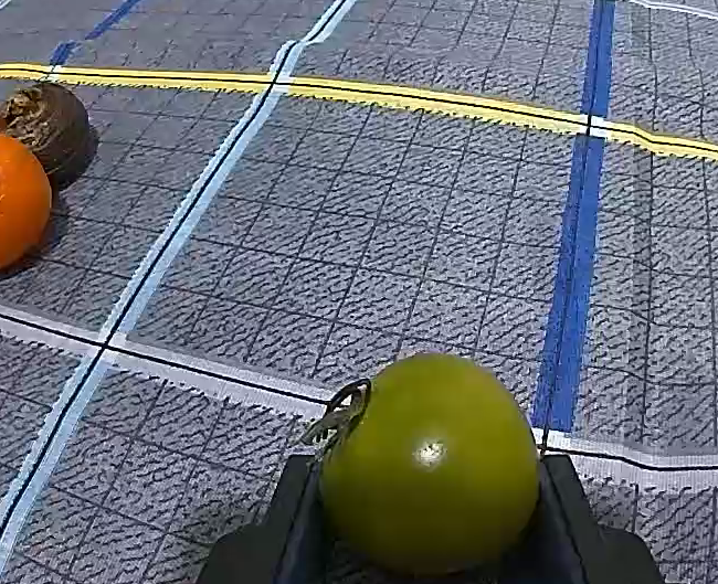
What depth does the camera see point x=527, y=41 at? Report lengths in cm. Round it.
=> 23 cm.
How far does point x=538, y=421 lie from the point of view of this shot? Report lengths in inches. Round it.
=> 5 in.
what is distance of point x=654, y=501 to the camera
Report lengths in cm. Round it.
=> 12 cm.
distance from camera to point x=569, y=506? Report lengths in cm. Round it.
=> 10 cm.
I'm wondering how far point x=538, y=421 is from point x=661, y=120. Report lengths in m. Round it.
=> 0.12 m.
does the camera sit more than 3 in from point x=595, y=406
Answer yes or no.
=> Yes.
